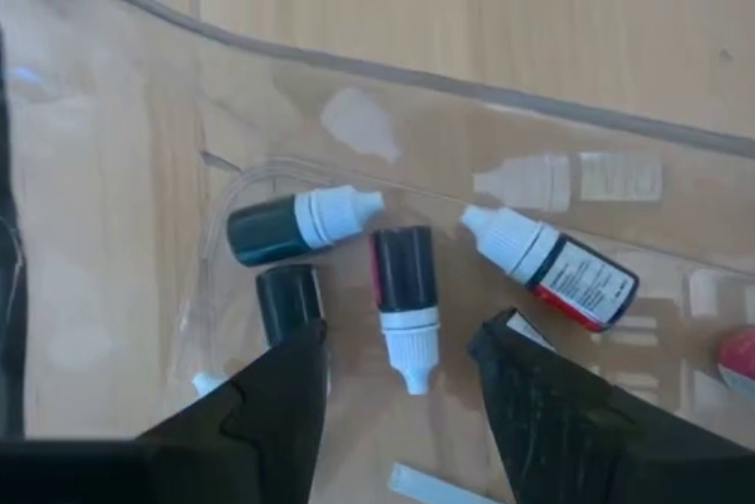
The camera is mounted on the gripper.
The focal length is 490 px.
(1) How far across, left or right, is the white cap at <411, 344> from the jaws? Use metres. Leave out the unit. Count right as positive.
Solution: 0.004
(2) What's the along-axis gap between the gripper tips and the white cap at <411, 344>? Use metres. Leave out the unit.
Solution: 0.025
